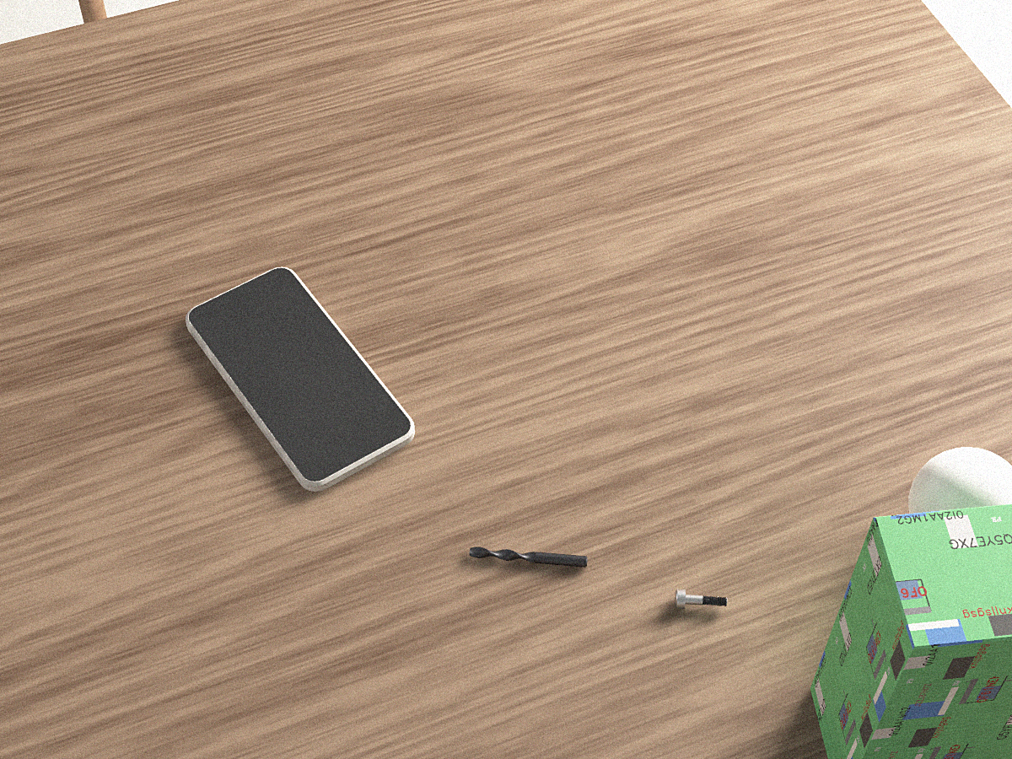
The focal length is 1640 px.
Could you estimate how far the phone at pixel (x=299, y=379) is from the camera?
34.9 inches.
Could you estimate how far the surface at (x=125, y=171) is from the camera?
38.8 inches.
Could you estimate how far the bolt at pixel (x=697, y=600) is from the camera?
31.9 inches.
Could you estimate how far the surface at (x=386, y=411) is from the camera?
34.4 inches.
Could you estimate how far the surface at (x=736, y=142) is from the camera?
39.8 inches.
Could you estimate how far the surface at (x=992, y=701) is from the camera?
26.7 inches.
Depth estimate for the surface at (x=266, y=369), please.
Roughly 35.0 inches from the viewpoint.
